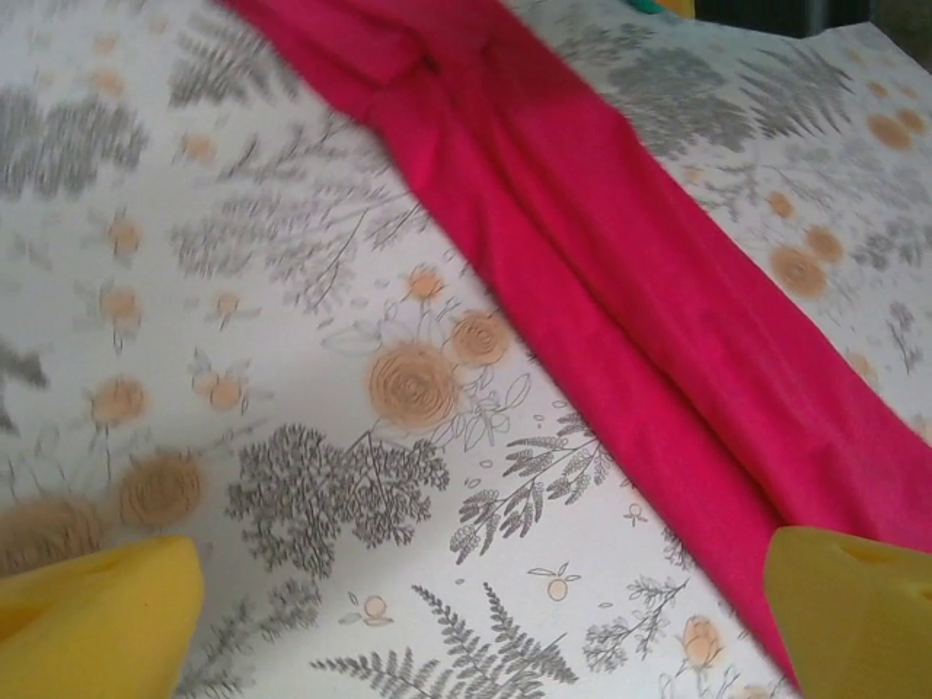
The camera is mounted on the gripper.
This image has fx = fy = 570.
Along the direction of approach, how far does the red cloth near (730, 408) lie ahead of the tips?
16.2 centimeters.

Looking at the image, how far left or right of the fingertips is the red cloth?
Right 12.2 centimeters.

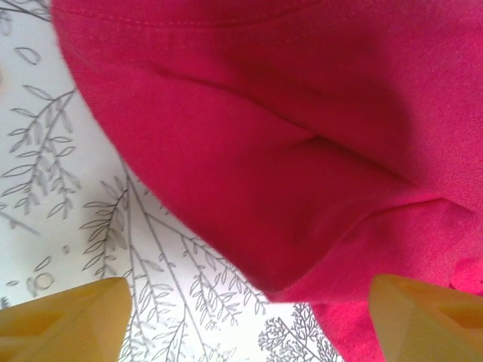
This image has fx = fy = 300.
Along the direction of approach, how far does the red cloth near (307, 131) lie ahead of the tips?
2.9 centimeters.

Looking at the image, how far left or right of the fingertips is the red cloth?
Right 2.0 centimeters.

